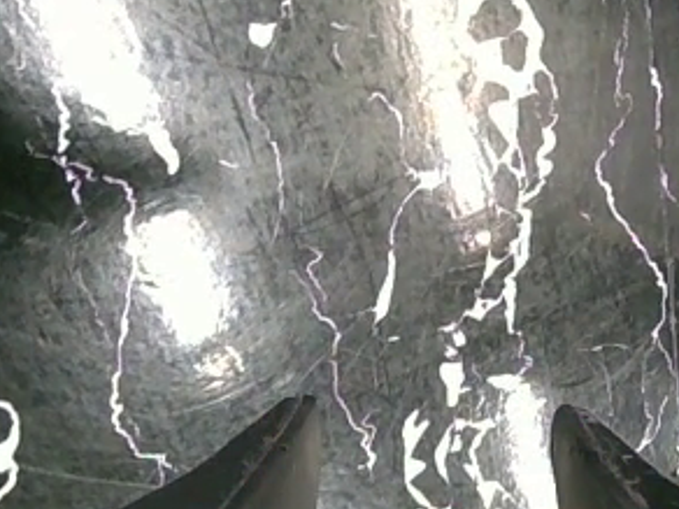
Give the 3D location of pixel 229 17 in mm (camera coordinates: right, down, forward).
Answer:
(-23, -51, 201)

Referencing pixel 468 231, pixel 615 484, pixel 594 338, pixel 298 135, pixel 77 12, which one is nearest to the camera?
pixel 615 484

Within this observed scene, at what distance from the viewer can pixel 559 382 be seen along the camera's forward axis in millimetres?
278

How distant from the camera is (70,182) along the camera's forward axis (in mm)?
196

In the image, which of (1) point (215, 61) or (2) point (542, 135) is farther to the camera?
(2) point (542, 135)

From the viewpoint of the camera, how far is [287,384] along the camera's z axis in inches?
9.19

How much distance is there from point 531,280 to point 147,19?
0.420ft

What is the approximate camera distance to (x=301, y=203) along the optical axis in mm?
221

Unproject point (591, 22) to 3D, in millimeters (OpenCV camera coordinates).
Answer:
(69, -63, 244)

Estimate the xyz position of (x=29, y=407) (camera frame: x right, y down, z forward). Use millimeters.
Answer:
(-67, 34, 205)

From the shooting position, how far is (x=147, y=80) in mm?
197

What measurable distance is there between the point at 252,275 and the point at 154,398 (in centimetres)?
3.7

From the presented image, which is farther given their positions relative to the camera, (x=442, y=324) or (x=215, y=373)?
(x=442, y=324)

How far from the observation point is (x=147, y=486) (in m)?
0.22

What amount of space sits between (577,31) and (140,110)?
0.389ft

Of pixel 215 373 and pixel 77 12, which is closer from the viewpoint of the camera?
pixel 77 12

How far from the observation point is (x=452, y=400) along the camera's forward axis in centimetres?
26.0

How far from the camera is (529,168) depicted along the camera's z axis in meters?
0.25

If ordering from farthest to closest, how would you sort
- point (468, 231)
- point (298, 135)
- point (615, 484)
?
point (468, 231)
point (298, 135)
point (615, 484)

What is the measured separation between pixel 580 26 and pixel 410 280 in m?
0.08

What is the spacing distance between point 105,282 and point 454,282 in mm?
93

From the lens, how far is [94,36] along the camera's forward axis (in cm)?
19.1

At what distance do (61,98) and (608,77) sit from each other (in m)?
0.15
